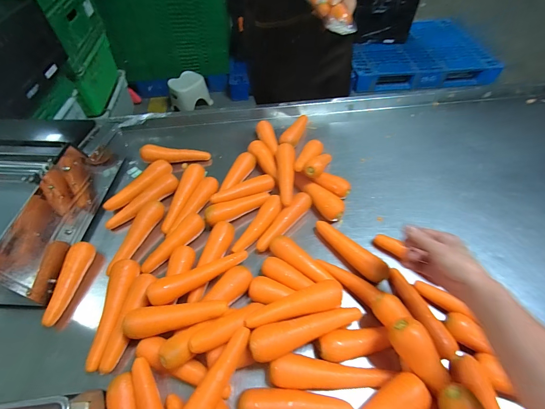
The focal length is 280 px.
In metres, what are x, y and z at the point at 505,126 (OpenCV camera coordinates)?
(0.671, -0.223, 0.814)

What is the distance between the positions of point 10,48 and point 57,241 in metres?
0.84

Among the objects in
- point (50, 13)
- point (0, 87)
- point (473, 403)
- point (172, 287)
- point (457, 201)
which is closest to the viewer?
point (473, 403)

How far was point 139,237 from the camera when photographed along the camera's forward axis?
0.61 m

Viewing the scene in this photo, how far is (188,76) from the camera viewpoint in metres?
2.19

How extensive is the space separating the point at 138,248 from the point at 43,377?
263mm

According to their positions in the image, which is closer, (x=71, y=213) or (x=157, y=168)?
(x=71, y=213)

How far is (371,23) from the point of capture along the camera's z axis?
2.31m

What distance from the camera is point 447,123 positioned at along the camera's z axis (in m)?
0.83

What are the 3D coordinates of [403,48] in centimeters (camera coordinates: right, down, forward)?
(111.7, -132.6, 241.0)

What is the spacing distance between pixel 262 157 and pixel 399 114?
46.0 centimetres

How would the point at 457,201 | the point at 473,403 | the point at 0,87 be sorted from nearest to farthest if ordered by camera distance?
the point at 473,403
the point at 457,201
the point at 0,87

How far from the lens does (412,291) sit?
1.691 feet

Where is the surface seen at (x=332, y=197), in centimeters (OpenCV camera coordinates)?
(13.4, -1.6, 62.9)

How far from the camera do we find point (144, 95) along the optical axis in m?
2.40

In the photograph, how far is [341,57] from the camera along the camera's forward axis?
3.307ft

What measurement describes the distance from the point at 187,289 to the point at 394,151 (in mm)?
629

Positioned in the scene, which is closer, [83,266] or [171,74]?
[83,266]

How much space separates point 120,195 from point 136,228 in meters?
0.11

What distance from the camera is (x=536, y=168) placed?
2.337 ft

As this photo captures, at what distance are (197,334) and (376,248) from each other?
1.278 ft

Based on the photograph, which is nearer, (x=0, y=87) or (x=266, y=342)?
(x=266, y=342)

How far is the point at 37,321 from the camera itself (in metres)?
0.52
